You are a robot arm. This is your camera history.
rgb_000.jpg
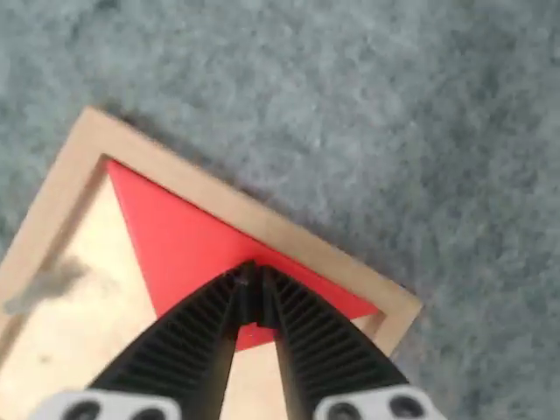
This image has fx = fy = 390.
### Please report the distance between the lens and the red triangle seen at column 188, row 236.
Approx. 119 millimetres.

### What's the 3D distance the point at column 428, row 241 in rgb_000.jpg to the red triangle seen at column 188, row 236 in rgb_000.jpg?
Approx. 78 millimetres.

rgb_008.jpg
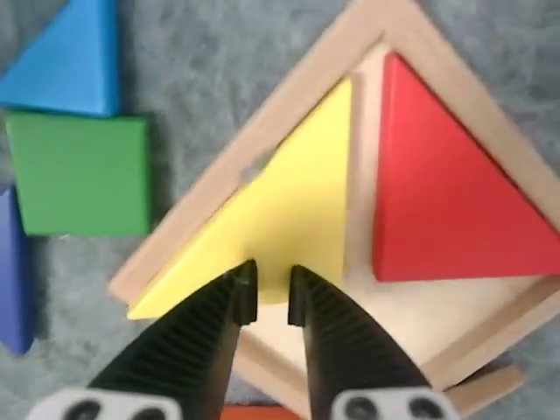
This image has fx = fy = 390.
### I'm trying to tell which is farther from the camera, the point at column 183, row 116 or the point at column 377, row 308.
The point at column 377, row 308.

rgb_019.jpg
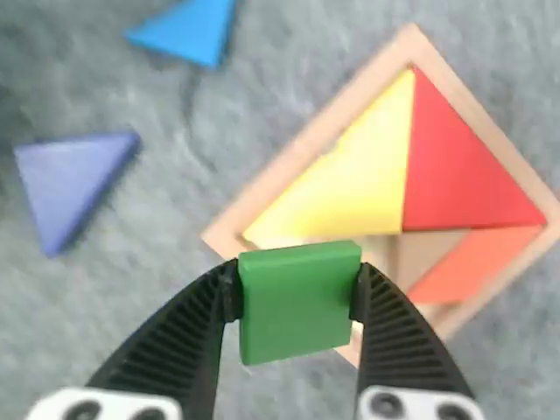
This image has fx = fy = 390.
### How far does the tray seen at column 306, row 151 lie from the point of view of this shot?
Approx. 161 millimetres.

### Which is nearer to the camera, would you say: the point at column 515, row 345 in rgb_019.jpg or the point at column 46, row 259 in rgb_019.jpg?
The point at column 46, row 259 in rgb_019.jpg.

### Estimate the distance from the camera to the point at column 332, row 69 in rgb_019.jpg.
Approx. 163 millimetres.

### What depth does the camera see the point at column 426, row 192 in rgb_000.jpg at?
Approx. 129 millimetres.

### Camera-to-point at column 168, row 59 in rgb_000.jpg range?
Approx. 113 millimetres.

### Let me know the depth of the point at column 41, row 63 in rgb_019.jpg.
Approx. 152 millimetres.

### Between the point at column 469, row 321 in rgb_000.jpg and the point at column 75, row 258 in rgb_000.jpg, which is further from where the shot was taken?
The point at column 469, row 321 in rgb_000.jpg.

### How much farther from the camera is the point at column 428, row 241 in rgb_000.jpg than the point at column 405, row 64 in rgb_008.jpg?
32 millimetres.

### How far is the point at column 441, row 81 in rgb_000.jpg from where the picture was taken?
Approx. 122 millimetres.

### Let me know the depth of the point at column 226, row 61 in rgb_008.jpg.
Approx. 107 millimetres.

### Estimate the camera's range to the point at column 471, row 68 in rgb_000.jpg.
Approx. 122 millimetres.

